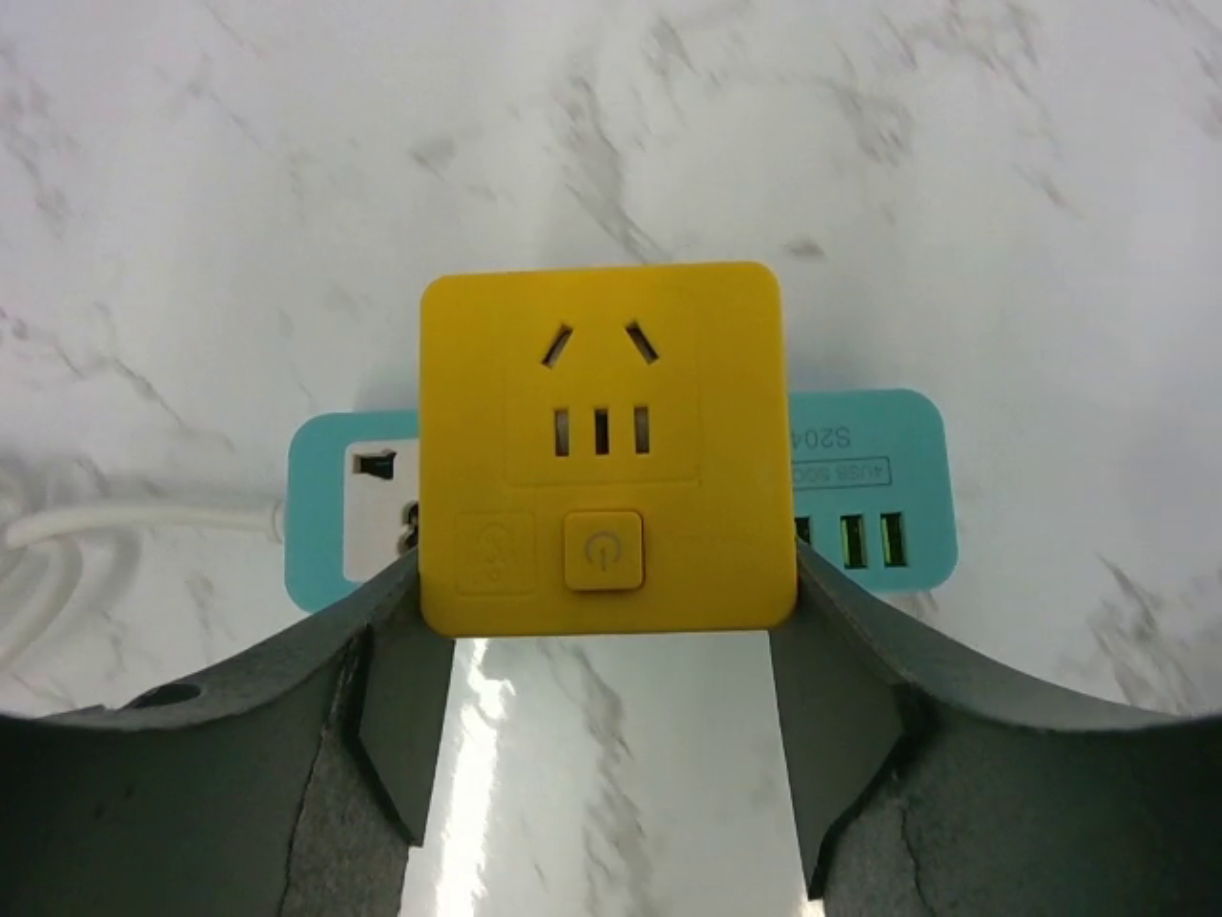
(1) Is the plug at (608, 491) more than 3 cm in width?
(A) No
(B) Yes
Solution: B
(2) Between the plug at (608, 491) and the teal socket strip at (871, 469), which is at greater depth?
(A) the plug
(B) the teal socket strip
Solution: B
(3) How far apart, point to point, are the teal socket strip at (871, 469) and the plug at (608, 491)?
(A) 12.9 cm
(B) 8.2 cm
Solution: B
